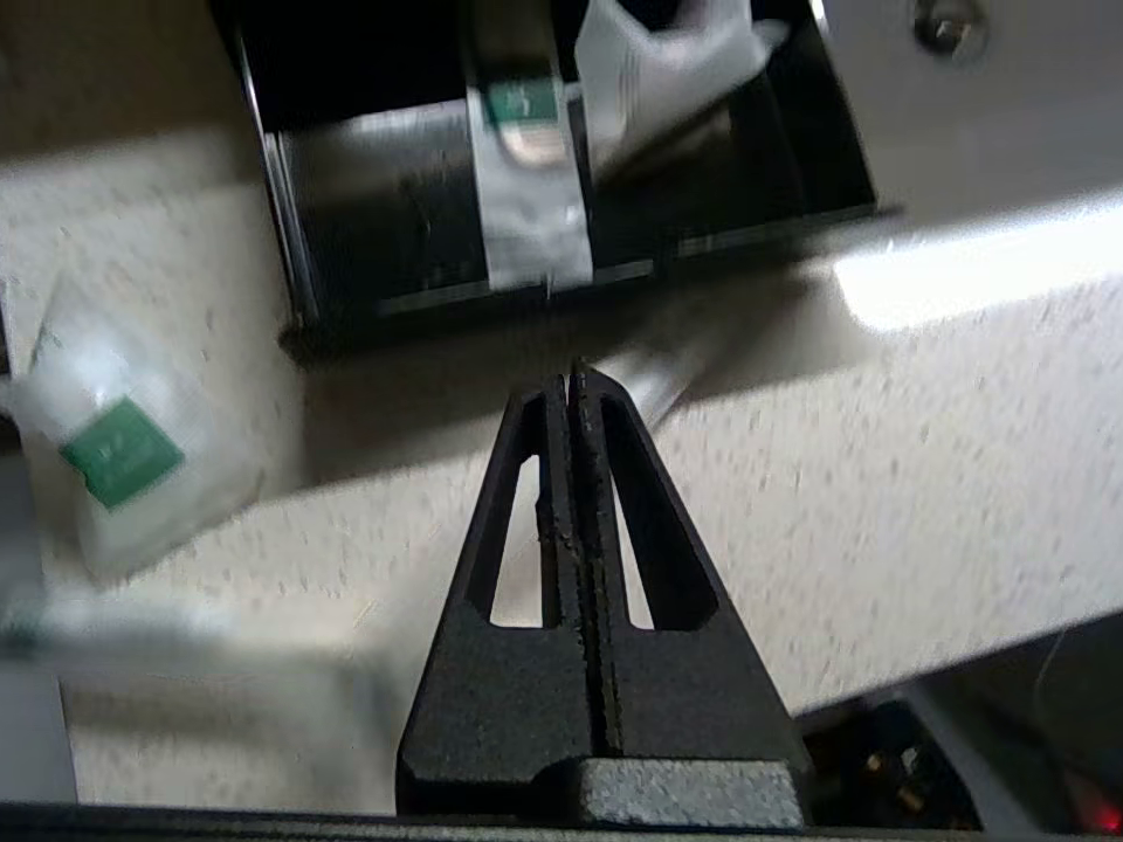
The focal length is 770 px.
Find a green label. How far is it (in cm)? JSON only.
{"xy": [119, 455], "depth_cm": 24.0}
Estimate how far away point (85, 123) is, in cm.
29.2
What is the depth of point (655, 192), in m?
0.293
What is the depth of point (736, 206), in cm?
29.5
